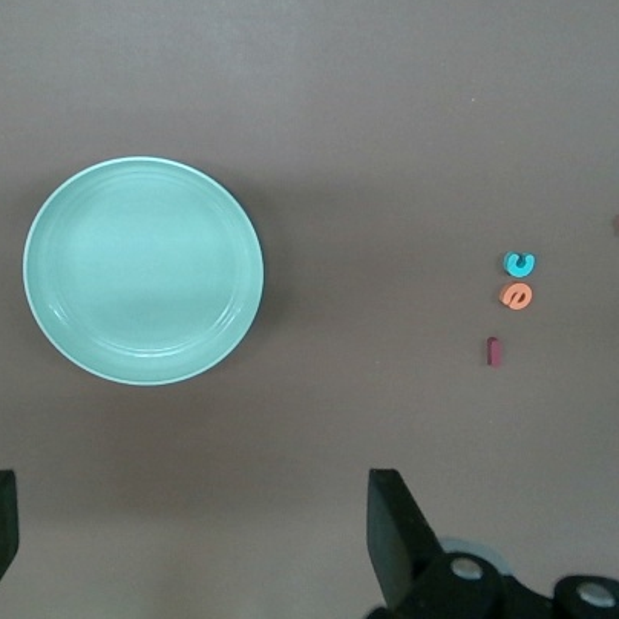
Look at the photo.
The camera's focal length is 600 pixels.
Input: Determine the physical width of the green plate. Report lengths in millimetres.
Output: Side to side, the width of the green plate is about 197 mm.
